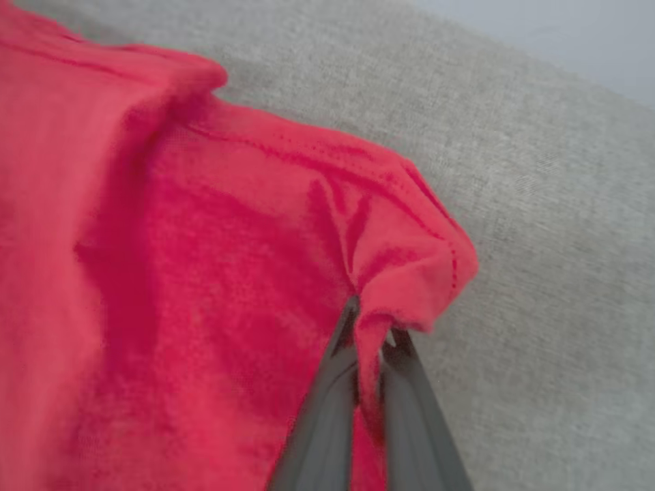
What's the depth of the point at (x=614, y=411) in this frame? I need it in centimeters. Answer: ~13.5 centimeters
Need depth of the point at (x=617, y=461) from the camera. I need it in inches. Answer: ~5.2 inches
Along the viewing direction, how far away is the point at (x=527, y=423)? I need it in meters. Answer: ~0.135 meters
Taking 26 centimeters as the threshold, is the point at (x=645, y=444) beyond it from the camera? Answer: no
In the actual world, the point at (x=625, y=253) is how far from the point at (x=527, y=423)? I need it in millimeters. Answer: ~93 millimeters
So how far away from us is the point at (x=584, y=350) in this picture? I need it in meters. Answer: ~0.139 meters
